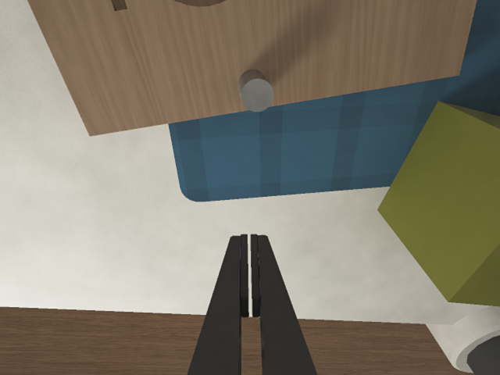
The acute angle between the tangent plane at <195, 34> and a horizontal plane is 0 deg.
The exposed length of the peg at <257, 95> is 0.8 inches.
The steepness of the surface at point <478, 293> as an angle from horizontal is 0 deg.
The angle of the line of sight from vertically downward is 33 deg.
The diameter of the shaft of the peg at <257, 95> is 0.6 inches.
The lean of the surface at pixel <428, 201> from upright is 0 deg.
